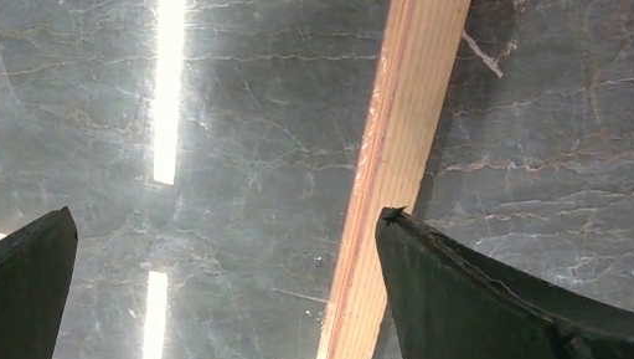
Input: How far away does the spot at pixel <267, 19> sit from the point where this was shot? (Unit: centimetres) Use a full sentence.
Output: Along the camera's viewing axis, the spot at pixel <267, 19> is 18 cm out.
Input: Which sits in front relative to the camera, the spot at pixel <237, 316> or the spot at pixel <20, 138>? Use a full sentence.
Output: Comparing the spot at pixel <237, 316> with the spot at pixel <20, 138>, the nearer to the camera is the spot at pixel <20, 138>.
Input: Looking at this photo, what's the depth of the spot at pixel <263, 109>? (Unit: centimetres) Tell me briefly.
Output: The spot at pixel <263, 109> sits 19 cm from the camera.
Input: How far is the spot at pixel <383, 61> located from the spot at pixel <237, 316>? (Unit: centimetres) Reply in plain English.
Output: Straight-line distance, the spot at pixel <383, 61> to the spot at pixel <237, 316>: 13 cm.
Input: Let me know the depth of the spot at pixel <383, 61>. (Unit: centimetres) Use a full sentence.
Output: From the lens, the spot at pixel <383, 61> is about 18 cm away.
